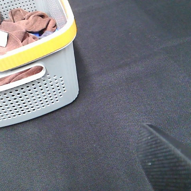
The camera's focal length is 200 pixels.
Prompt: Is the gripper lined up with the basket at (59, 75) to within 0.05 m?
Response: yes

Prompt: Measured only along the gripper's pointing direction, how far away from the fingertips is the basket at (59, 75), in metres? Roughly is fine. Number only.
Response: 0.24

